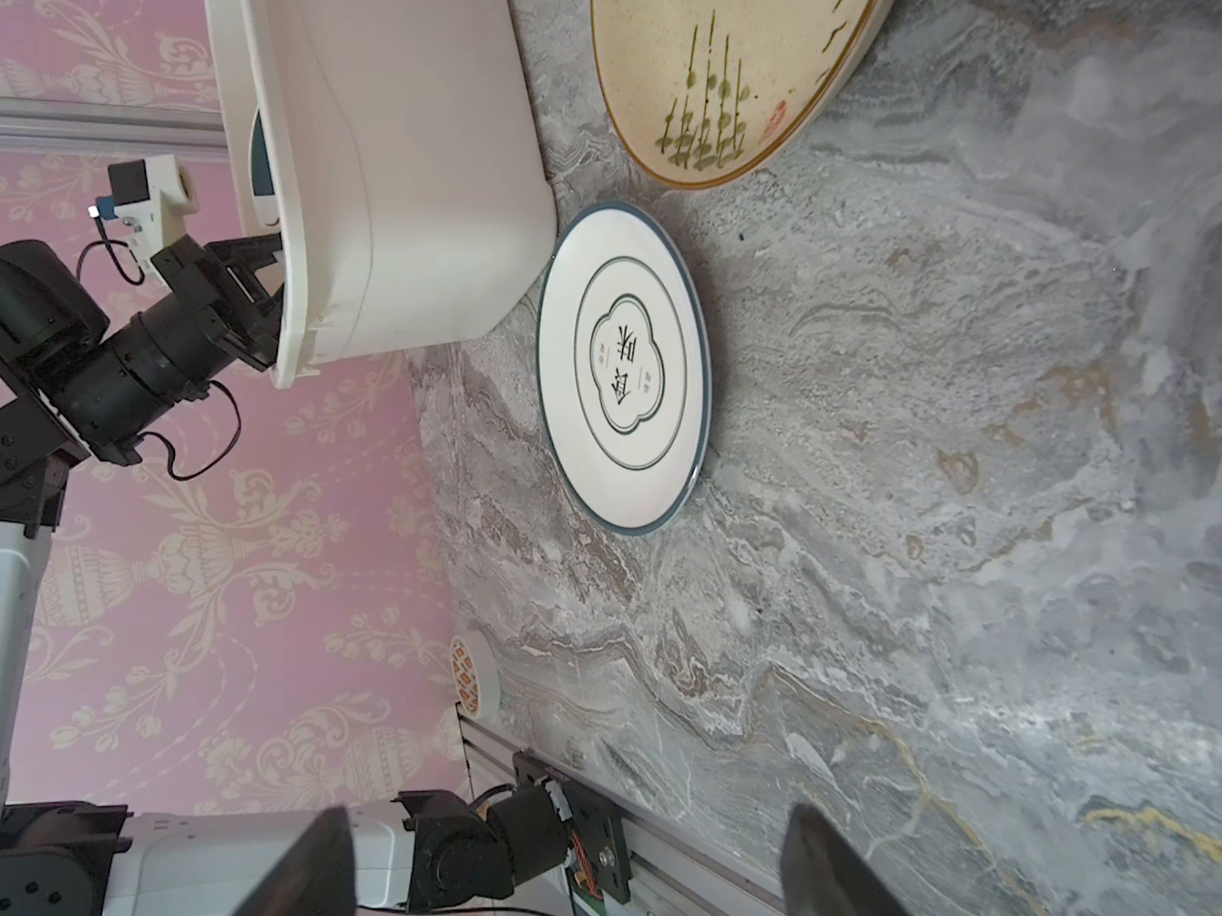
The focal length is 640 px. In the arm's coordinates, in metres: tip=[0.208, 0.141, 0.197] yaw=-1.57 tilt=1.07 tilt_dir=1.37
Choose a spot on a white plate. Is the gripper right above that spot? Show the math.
White plate: pixel (625, 356)
Going straight down, the gripper lands at: (1151, 574)
Gap right in the image ≈ -0.260 m
Gap up in the image ≈ 0.031 m
Image right, in the arm's axes = (cos(yaw), sin(yaw)) = (cos(-1.57), sin(-1.57)) = (0.001, -1.000)
Image up, in the arm's axes = (-sin(yaw), cos(yaw)) = (1.000, 0.001)
Move = gap right × image right + gap up × image up = -0.260 × (0.001, -1.000) + 0.031 × (1.000, 0.001) = (0.031, 0.260) m
New position = tip + move = (0.208, 0.141) + (0.031, 0.260) = (0.239, 0.401) m
Distance to move = √(0.031² + 0.260²) = 0.262 m
Lined up (within 0.02 m)? 0.262 ≥ 0.02, so no
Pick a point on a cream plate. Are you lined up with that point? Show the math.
Cream plate: pixel (739, 10)
Going straight down, the gripper lands at: (1151, 574)
Gap right in the image ≈ -0.174 m
Gap up in the image ≈ 0.177 m
Image right, in the arm's axes = (cos(yaw), sin(yaw)) = (cos(-1.57), sin(-1.57)) = (0.001, -1.000)
Image up, in the arm's axes = (-sin(yaw), cos(yaw)) = (1.000, 0.001)
Move = gap right × image right + gap up × image up = -0.174 × (0.001, -1.000) + 0.177 × (1.000, 0.001) = (0.177, 0.174) m
New position = tip + move = (0.208, 0.141) + (0.177, 0.174) = (0.385, 0.315) m
Distance to move = √(0.177² + 0.174²) = 0.248 m
Lined up (within 0.02 m)? 0.248 ≥ 0.02, so no
